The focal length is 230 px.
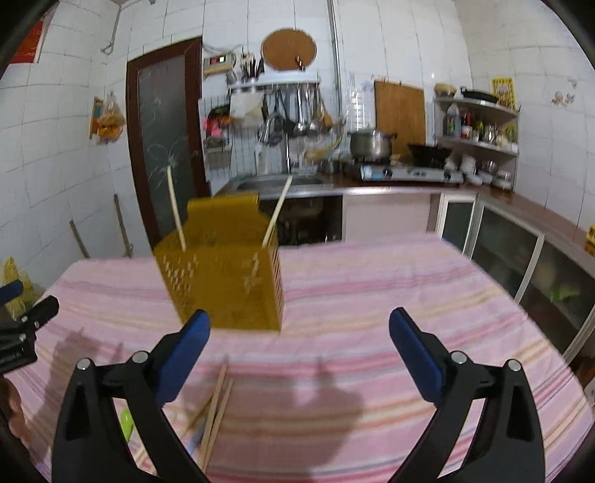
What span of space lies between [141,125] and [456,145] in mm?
2492

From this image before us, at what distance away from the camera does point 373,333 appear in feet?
0.890

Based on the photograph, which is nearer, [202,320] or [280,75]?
[202,320]

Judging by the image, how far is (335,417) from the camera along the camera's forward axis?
0.575 ft

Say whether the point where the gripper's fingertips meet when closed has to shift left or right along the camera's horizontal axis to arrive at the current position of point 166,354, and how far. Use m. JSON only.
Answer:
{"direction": "left", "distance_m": 0.051}

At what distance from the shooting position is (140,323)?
292mm

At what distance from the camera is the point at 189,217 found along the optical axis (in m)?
0.303

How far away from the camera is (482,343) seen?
208 mm

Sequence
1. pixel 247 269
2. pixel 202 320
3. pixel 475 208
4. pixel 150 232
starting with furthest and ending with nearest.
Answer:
pixel 150 232
pixel 475 208
pixel 247 269
pixel 202 320

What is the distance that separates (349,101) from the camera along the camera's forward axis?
132.2 cm

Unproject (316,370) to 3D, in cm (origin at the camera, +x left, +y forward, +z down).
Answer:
(-2.0, 22.9, 14.3)

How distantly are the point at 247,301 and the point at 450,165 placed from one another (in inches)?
68.16

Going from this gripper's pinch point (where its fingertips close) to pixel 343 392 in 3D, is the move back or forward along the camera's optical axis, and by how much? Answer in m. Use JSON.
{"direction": "forward", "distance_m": 0.071}

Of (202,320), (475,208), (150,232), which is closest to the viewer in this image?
(202,320)

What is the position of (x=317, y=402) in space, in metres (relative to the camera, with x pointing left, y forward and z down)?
(-0.019, 0.193, 0.162)

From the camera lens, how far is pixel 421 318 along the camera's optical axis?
0.917ft

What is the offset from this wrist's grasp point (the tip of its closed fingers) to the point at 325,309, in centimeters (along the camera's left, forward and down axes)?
(-3.9, 19.2, 5.9)

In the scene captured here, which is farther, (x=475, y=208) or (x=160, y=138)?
(x=160, y=138)

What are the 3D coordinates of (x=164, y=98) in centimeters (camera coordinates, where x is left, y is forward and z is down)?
(97.2, 119.3, -105.4)

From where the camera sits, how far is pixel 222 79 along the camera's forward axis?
118.3 centimetres

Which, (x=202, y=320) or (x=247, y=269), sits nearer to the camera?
(x=202, y=320)

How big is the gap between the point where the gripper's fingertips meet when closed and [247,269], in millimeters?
135

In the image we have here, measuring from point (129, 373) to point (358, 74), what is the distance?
70.21 inches

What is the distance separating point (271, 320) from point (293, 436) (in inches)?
5.97

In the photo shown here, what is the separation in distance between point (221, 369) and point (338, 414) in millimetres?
143

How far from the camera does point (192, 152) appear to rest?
139.8cm

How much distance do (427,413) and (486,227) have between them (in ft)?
4.567
